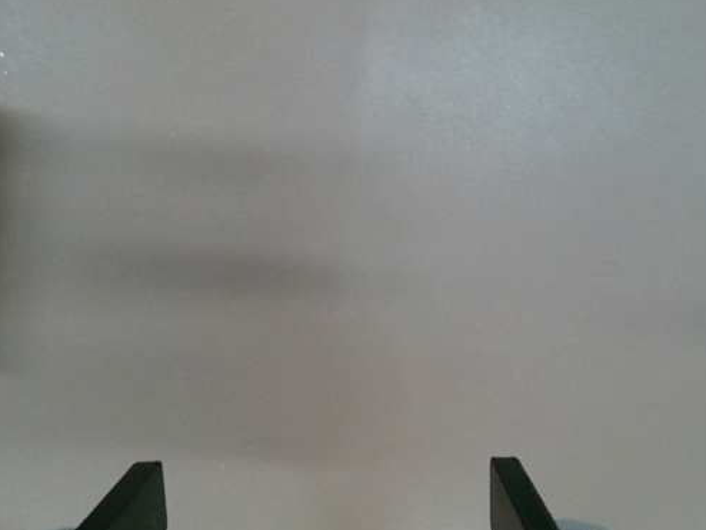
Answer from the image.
How much distance lies between point [59, 47] and point [223, 466], point to point? Report lengths in inches. Round it.
Answer:
16 in
how far is point [533, 50] from point [688, 190] in real life
Report lengths in inches. Round it.
Answer:
7 in
How far does the camera sit from point [59, 47]? Report lengths in inches. Round it.
Answer:
18 in
